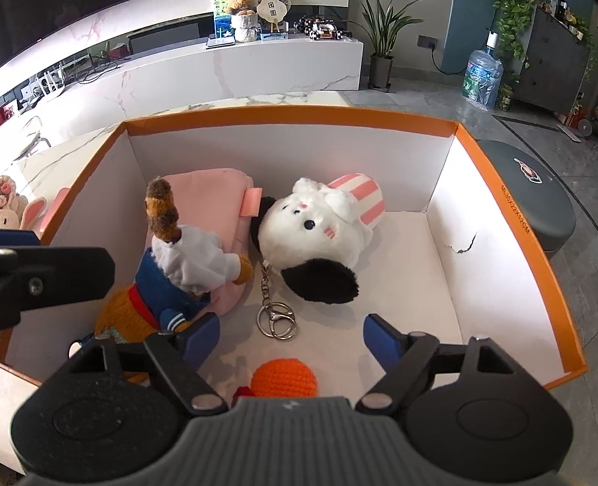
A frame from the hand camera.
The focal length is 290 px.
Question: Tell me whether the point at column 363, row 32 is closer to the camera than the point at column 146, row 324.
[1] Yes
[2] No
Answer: 2

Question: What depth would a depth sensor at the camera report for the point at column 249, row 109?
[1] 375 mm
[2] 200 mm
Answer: 2

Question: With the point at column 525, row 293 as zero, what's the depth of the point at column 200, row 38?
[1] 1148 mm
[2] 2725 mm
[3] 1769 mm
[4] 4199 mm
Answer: 1

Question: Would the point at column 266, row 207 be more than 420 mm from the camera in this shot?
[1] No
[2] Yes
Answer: 1

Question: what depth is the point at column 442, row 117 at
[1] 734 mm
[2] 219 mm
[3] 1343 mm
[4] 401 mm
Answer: 3

